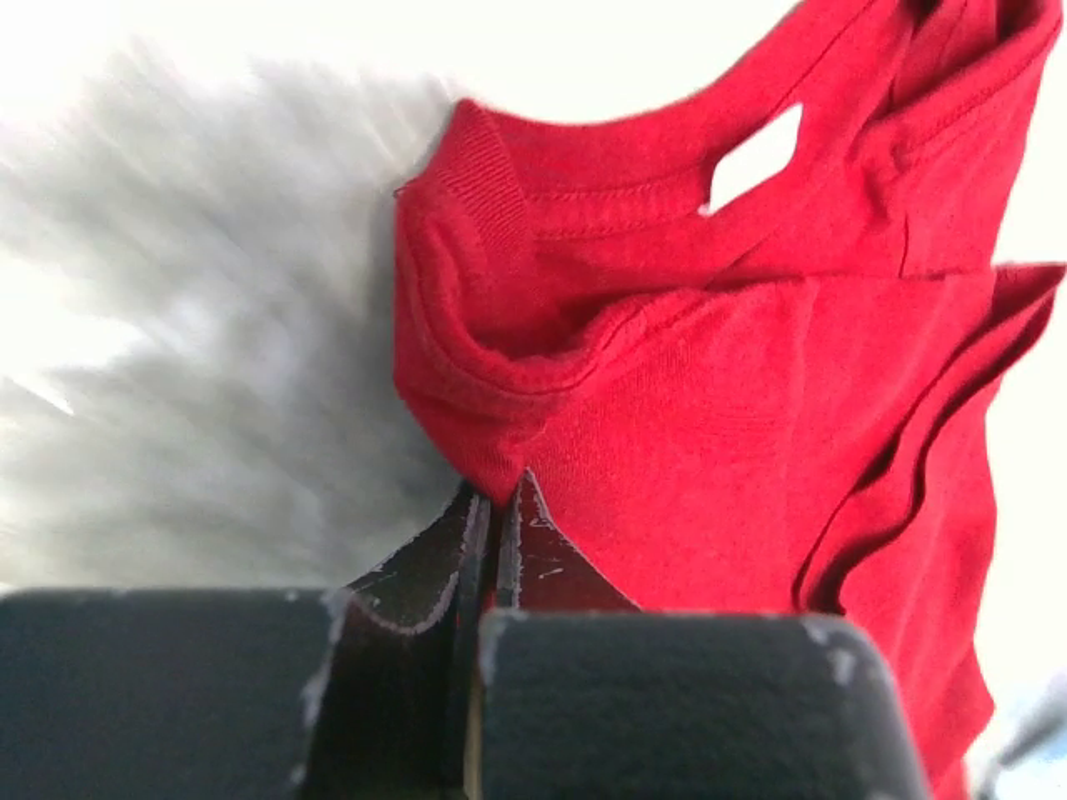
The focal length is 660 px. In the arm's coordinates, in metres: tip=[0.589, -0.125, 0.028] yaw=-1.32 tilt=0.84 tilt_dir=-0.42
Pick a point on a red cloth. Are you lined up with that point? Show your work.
Red cloth: at (742, 392)
Going straight down, the gripper lands at: (494, 475)
Gap right in the image ~ 0.078 m
Gap up in the image ~ 0.012 m
Image right, in the arm's axes = (cos(yaw), sin(yaw)) = (cos(-1.32), sin(-1.32)) = (0.248, -0.969)
Image up, in the arm's axes = (-sin(yaw), cos(yaw)) = (0.969, 0.248)
Move = gap right * image right + gap up * image up = 0.078 * (0.248, -0.969) + 0.012 * (0.969, 0.248) = (0.031, -0.073) m
Goal = tip + move = (0.589, -0.125) + (0.031, -0.073) = (0.620, -0.198) m
Length of the move = sqrt(0.031**2 + (-0.073)**2) = 0.079 m
Lined up (within 0.02 m)? 0.079 >= 0.02, so no
